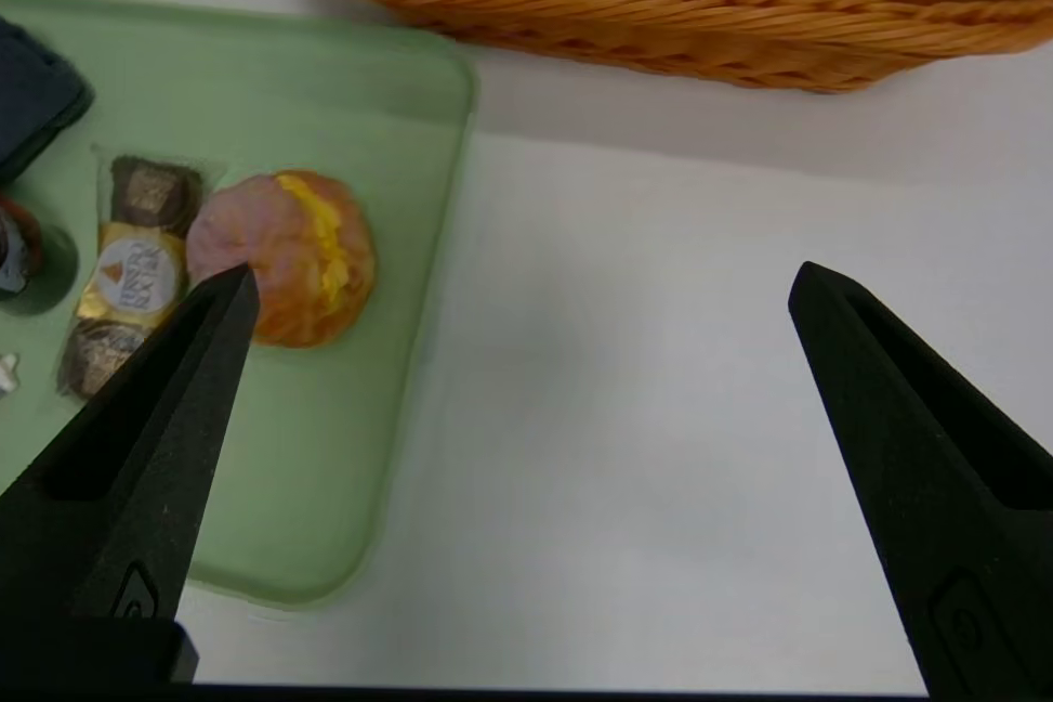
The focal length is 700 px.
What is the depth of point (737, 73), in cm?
31.3
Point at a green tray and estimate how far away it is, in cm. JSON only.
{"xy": [265, 93], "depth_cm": 35.5}
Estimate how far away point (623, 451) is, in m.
0.291
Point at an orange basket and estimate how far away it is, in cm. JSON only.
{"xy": [761, 4], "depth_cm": 23.9}
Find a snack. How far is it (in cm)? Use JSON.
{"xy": [279, 223], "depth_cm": 27.2}
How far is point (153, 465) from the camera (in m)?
0.077
